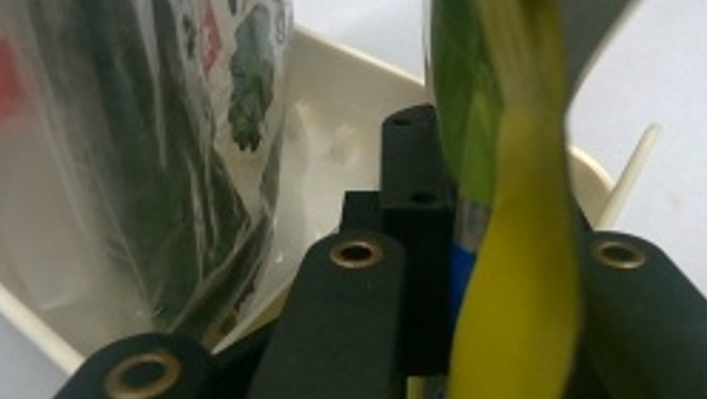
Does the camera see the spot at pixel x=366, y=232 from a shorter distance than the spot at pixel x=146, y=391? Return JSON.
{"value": false}
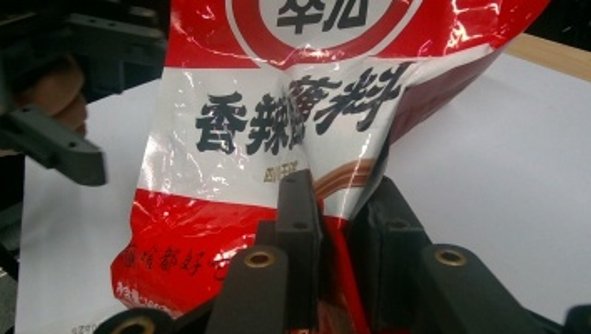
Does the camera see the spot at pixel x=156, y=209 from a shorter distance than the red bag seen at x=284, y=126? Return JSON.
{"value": false}
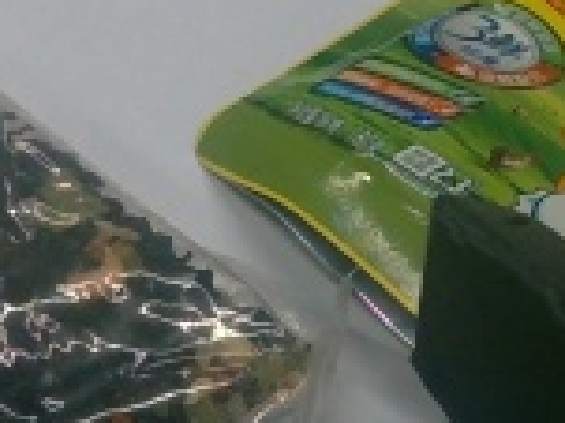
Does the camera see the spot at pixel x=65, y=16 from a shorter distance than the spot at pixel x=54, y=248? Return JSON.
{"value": false}
